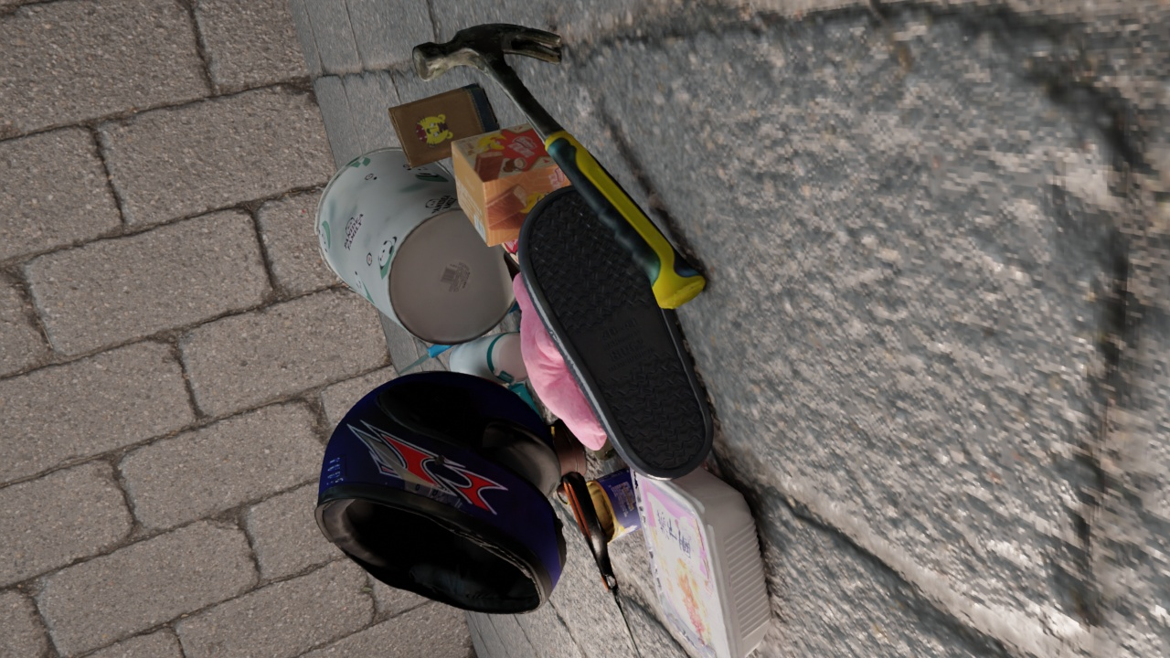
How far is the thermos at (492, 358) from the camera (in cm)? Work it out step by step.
Opposite edges: (448, 359), (522, 359)
Actual span across the line of sight ≈ 9.8 cm
Apparent span = 522 - 448 = 74 px
Focal length ≈ 840 px
Depth = focal length × actual span / apparent span = 840 × 9.8 / 74 = 111.2 cm
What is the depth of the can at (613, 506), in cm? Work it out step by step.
Opposite edges: (608, 474), (628, 534)
Actual span across the line of sight ≈ 7.3 cm
Apparent span = √((628 - 608)² + (534 - 474)²) = 63 px
Depth = focal length × actual span / apparent span = 840 × 7.3 / 63 = 97.3 cm
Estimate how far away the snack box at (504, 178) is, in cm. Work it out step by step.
Opposite edges: (452, 141), (518, 237)
Actual span across the line of sight ≈ 12.0 cm
Apparent span = √((518 - 452)² + (237 - 141)²) = 116 px
Depth = focal length × actual span / apparent span = 840 × 12.0 / 116 = 86.9 cm
